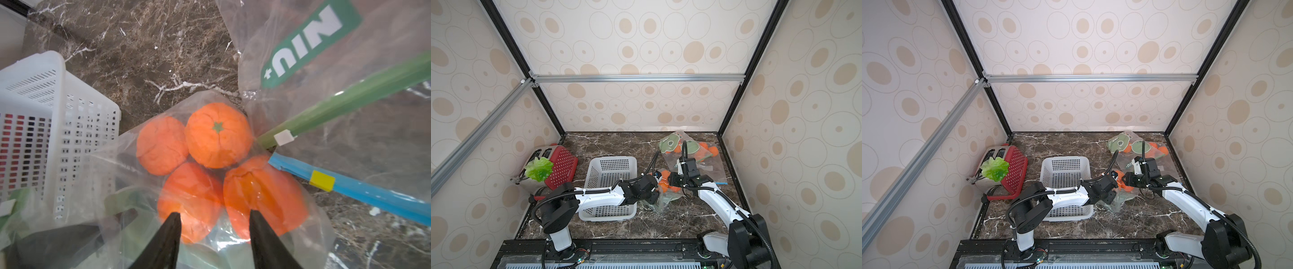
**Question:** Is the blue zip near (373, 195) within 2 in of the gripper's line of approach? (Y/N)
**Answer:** N

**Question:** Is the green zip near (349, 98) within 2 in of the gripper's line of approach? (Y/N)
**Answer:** N

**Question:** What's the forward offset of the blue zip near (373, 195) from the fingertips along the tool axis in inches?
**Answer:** about 0.5 in

